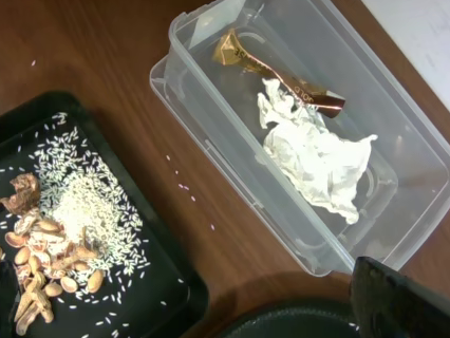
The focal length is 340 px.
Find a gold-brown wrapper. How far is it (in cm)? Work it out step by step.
Location: (230, 55)
Edges: (220, 42), (336, 115)
Span in pixels = √((336 - 220)² + (115 - 42)²) = 137 px
Real span ≈ 17.0 cm
Distance from the camera = focal length × real span / span in pixels = 340 × 17.0 / 137 = 42.2 cm
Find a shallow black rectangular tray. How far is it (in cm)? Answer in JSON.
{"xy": [164, 302], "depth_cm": 35.7}
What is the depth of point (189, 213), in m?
0.389
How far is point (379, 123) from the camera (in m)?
0.415
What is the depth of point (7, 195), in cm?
34.7
